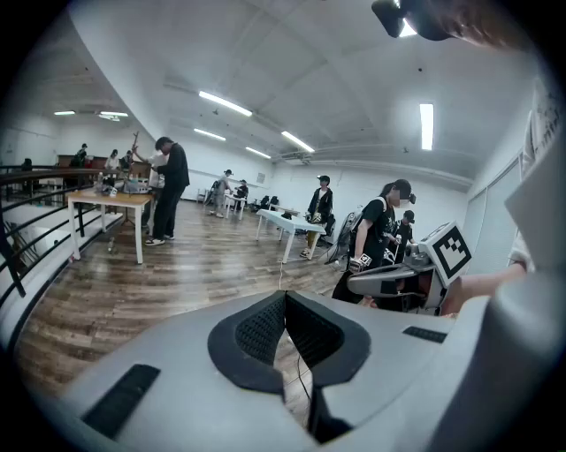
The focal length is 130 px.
[INFO] the spot at (316,208) camera depth: 2.9 m
[INFO] the spot at (332,115) z-depth: 3.0 m
[INFO] 3D distance between the spot at (295,171) and the spot at (256,117): 3.1 m
